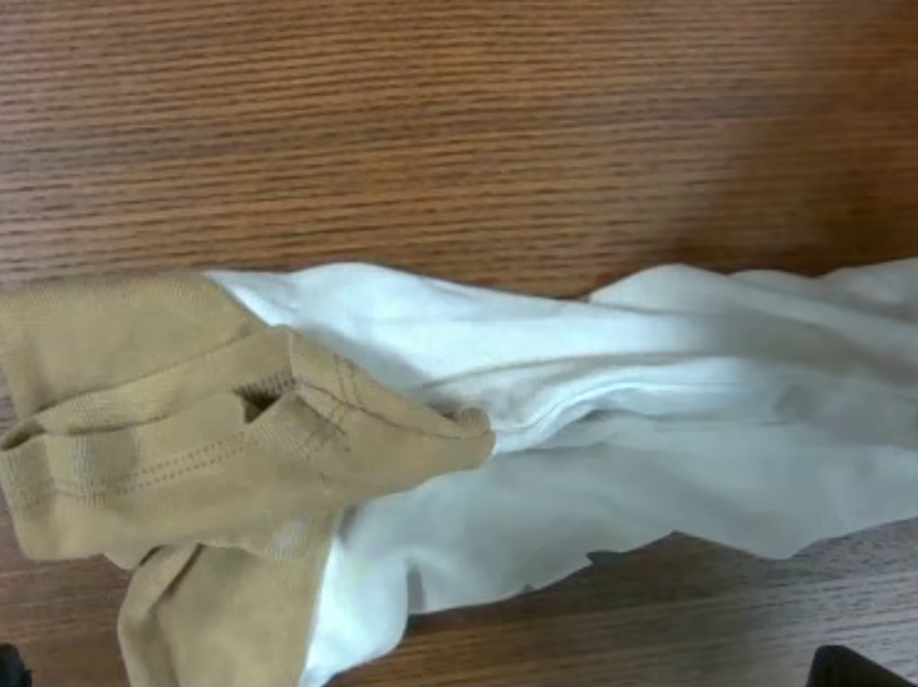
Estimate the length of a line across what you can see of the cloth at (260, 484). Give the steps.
Physical span ≈ 11.0 cm
Opposite edges: (38, 559), (478, 412)
Span in the image = √((478 − 38)² + (559 − 412)²) = 464 px
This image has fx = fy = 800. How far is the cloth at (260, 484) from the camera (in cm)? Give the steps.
Depth = focal length × physical span ÷ span in the image = 800 × 11.0 ÷ 464 = 19.0 cm
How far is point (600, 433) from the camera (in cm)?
20.7
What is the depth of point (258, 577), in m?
0.19
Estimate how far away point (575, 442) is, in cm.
20.8
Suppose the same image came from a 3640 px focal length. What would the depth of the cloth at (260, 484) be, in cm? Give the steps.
Depth = focal length × physical span ÷ span in the image = 3640 × 11.0 ÷ 464 = 86.3 cm
